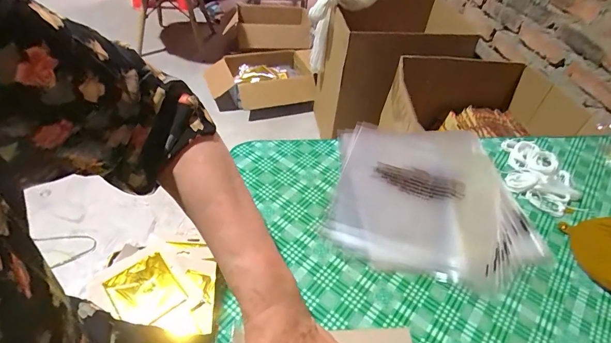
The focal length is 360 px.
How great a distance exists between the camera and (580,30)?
917 mm

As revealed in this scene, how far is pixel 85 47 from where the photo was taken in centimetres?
26.7

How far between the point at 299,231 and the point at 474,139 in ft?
0.983

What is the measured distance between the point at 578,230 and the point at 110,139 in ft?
1.725

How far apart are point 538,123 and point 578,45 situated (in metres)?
0.215

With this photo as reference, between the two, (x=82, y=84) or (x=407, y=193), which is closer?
(x=82, y=84)

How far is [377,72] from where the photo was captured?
1.223m

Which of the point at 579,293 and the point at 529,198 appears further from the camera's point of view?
the point at 529,198

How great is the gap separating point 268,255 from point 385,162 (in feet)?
0.791

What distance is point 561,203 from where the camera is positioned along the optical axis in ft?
1.521

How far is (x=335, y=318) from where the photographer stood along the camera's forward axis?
34.8 cm

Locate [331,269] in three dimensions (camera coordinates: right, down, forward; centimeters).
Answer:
(2.8, 10.5, 38.4)

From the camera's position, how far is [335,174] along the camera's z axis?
0.483 meters

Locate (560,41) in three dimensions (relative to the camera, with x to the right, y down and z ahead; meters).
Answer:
(0.722, -0.368, 1.019)

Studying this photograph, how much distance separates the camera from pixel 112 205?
125.0cm

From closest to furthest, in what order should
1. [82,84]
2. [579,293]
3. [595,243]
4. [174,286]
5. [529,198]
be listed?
[82,84] → [579,293] → [595,243] → [529,198] → [174,286]

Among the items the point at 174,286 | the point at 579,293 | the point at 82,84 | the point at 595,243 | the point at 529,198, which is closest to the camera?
the point at 82,84

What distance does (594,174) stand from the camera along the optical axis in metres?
0.510

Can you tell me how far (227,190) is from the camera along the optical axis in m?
0.329

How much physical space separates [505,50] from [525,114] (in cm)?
24.7

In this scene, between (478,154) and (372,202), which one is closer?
(372,202)

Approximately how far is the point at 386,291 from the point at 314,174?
0.178m

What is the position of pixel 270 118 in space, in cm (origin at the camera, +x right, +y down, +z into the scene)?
(-15.9, -24.4, 164.0)
